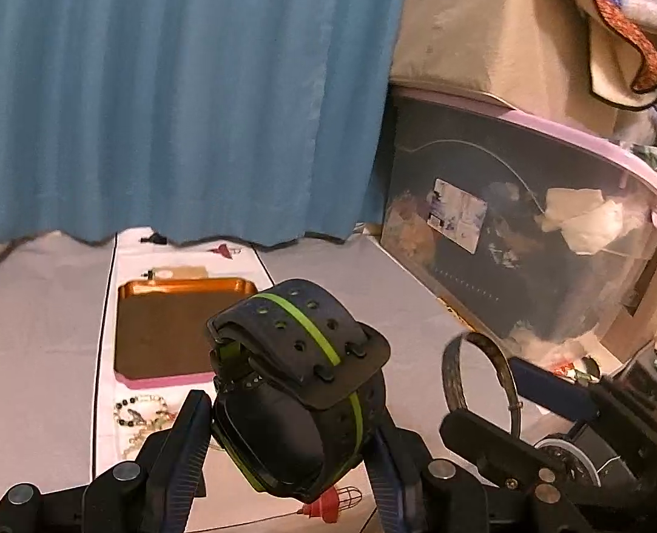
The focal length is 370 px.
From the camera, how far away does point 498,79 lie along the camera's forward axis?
51.5cm

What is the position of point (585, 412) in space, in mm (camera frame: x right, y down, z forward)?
(133, 68, 145)

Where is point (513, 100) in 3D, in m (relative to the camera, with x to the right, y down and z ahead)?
(0.318, -0.285, 0.532)

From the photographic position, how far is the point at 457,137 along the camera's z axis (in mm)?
704

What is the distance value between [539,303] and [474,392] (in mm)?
195

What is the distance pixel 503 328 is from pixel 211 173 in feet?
2.157

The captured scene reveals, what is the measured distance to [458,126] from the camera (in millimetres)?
694

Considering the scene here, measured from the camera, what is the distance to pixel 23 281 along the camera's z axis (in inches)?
21.24

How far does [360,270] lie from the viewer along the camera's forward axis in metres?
0.851

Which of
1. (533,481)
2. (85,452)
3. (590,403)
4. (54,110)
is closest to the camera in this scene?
(533,481)

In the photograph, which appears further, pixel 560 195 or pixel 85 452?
pixel 560 195

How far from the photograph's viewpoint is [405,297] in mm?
772

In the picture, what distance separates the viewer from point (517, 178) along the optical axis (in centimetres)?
58.6

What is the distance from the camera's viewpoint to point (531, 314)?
59.4 cm

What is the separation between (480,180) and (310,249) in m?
0.434

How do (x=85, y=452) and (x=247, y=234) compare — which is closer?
(x=85, y=452)

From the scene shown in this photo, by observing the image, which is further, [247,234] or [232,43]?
[247,234]

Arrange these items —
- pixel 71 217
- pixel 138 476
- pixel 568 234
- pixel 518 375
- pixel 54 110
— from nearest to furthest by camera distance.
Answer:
1. pixel 138 476
2. pixel 518 375
3. pixel 568 234
4. pixel 54 110
5. pixel 71 217

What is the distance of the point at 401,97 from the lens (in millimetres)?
859

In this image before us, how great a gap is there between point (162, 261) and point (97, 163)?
0.253m

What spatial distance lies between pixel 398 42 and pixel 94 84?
24.89 inches

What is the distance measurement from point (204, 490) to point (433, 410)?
1.090 ft

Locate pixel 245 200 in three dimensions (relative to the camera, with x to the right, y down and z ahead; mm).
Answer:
(-176, -143, 783)
